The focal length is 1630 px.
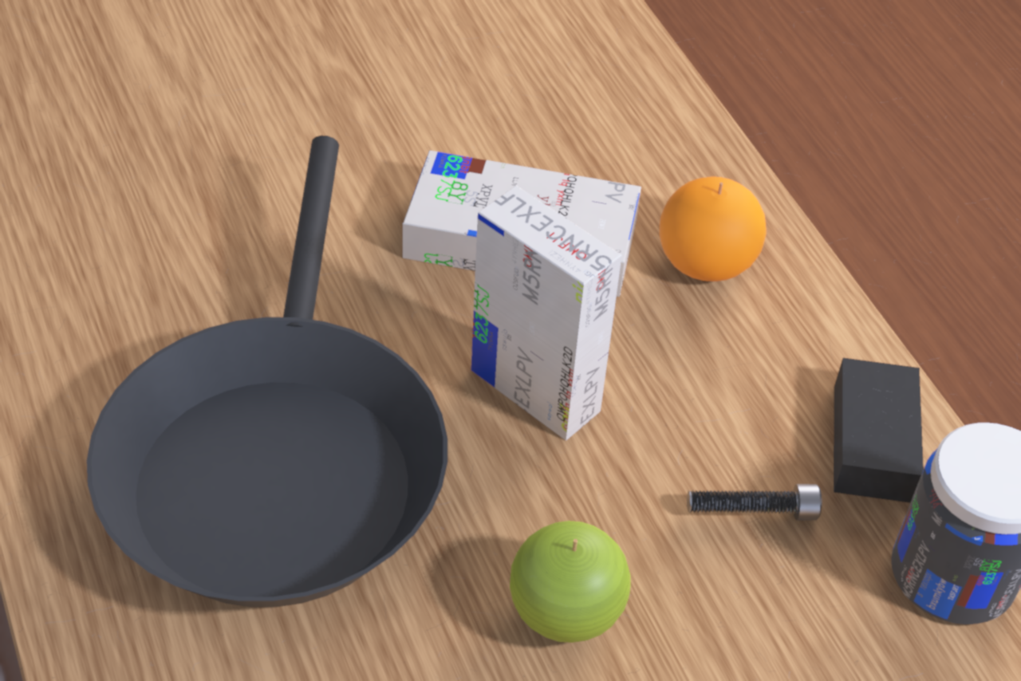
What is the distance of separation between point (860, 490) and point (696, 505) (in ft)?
0.393

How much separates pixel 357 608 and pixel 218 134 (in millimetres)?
482

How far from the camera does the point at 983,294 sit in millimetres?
2354

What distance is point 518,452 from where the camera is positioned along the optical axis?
1.161m

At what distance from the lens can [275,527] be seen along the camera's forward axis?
110.4 cm

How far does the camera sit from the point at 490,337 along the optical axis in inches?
45.84

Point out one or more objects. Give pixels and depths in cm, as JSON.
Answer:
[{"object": "jar", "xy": [964, 527], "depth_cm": 101.1}, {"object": "bolt", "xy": [760, 501], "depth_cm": 112.1}]

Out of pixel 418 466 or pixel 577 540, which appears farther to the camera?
pixel 418 466

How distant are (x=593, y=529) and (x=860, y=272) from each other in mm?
1424

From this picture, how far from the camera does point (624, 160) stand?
137.1cm

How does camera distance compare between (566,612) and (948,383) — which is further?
(948,383)

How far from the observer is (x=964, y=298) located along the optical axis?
92.41 inches

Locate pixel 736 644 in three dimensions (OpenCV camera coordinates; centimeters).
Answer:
(14.7, 19.8, 106.4)

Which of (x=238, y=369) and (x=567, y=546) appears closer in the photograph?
(x=567, y=546)

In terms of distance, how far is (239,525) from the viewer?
3.621 feet

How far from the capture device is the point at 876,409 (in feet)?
3.805

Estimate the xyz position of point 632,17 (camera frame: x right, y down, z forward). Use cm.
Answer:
(11.2, -29.6, 150.1)

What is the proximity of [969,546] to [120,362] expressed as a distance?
611 millimetres
